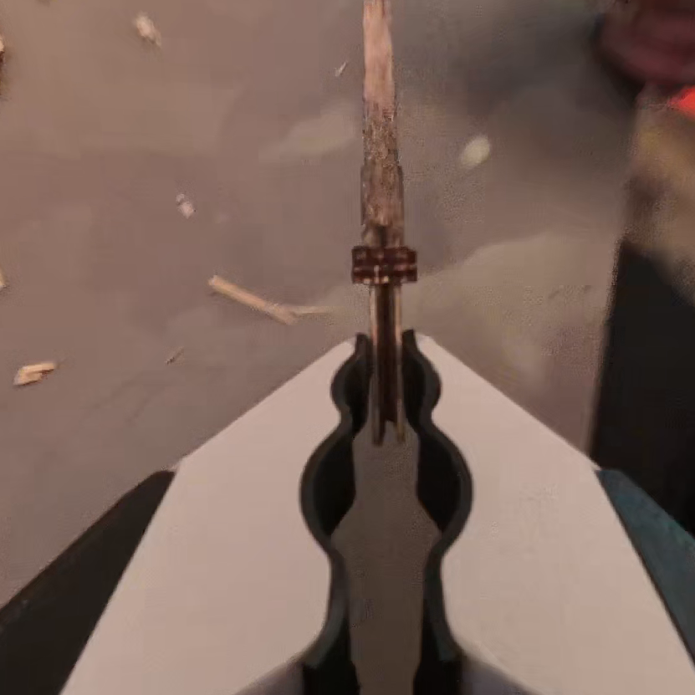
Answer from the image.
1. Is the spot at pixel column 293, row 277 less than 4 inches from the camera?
No
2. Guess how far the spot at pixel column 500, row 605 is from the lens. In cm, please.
Maybe 7.2 centimeters.
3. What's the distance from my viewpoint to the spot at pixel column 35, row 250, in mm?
About 173 millimeters from the camera.
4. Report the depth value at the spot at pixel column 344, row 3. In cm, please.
The depth is 24.6 centimeters.
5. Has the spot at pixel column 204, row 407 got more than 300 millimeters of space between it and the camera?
No
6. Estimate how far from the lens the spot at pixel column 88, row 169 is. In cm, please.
It's 18.5 centimeters away.
